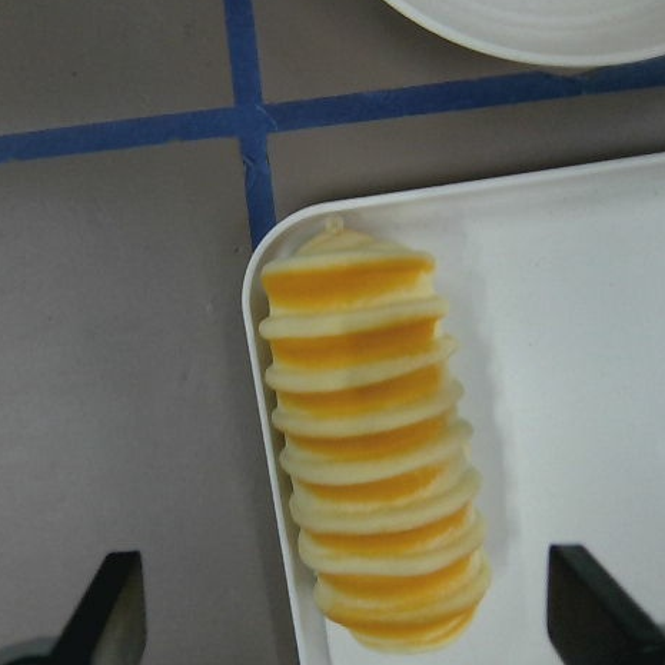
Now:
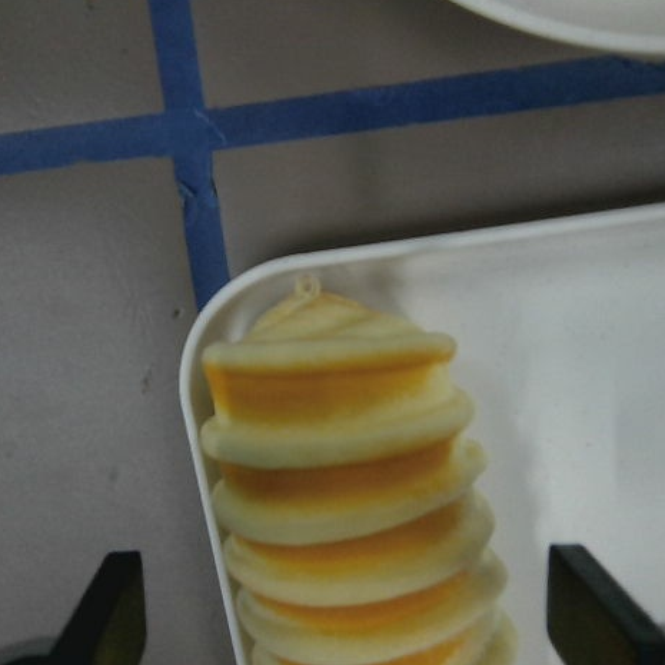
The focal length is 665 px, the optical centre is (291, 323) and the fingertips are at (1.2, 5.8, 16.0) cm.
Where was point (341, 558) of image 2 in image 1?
[359, 402]
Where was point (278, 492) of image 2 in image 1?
[318, 358]
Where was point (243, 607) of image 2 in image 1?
[286, 457]
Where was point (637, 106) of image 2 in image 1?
[555, 105]
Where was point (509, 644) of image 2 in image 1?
[476, 480]
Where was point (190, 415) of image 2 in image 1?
[250, 320]
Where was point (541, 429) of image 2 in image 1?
[496, 334]
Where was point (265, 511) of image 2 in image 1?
[308, 370]
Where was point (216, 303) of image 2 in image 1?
[269, 239]
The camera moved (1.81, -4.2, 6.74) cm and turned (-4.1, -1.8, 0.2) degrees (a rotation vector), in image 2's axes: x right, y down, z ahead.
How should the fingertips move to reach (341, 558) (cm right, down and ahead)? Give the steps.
Same point in image 1: (359, 402)
Lens distortion: small
Without the rotation = (359, 402) rotated by (4.1, 1.8, -0.2) degrees = (380, 354)
Parallax in y = 354 - 558 = -204 px
Pixels from centre = 354 - 323 = 31 px
Depth = (focal length × move down - pixels from centre × move ahead) / parallax = (665 × (-4.2) - 31 × 6.74) / (-204) = (-2793 - 208.94) / (-204) = -3001.94 / (-204) = 14.7 cm
Right of the camera = (x - centre x) × depth / focal length = (341 - 291) × 14.7 / 665 = 1.1 cm
Down from the camera = (y - centre y) × depth / focal length = (558 - 323) × 14.7 / 665 = 5.2 cm
Offset = (right, down, depth) - fingertips = (1.1, 5.2, 14.7) - (1.2, 5.8, 16.0) = (-0.1, -0.6, -1.3) cm
If I closed now, would that point be between the fingertips? yes
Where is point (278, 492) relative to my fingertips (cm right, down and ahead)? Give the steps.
Same point in image 1: (318, 358)
Lens distortion: small
Without the rotation = (318, 358) rotated by (4.1, 1.8, -0.2) degrees = (339, 310)
Parallax in y = 310 - 492 = -182 px
Pixels from centre = 310 - 323 = -13 px
Depth = (focal length × move down - pixels from centre × move ahead) / parallax = (665 × (-4.2) - (-13) × 6.74) / (-182) = (-2793 - (-87.62)) / (-182) = -2705.38 / (-182) = 14.9 cm
Right of the camera = (x - centre x) × depth / focal length = (278 - 291) × 14.9 / 665 = -0.3 cm
Down from the camera = (y - centre y) × depth / focal length = (492 - 323) × 14.9 / 665 = 3.8 cm
Offset = (right, down, depth) - fingertips = (-0.3, 3.8, 14.9) - (1.2, 5.8, 16.0) = (-1.5, -2.0, -1.1) cm
If I closed now, would that point be between the fingertips? no
